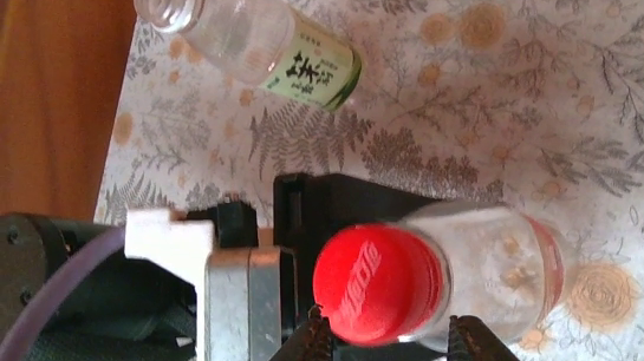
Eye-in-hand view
If a divider is placed between the red cap at (378, 284) and the green-labelled bottle at (254, 43), on which side of it in the image does the green-labelled bottle at (254, 43) end up, left or right?
Left
With image rows numbered from the top starting at zero, is the row number of the red cap at (378, 284) smaller than that of the green-labelled bottle at (254, 43)?
No
Reading across the image the way English is read, which one comes earlier, the green-labelled bottle at (254, 43) or the red cap at (378, 284)?
The green-labelled bottle
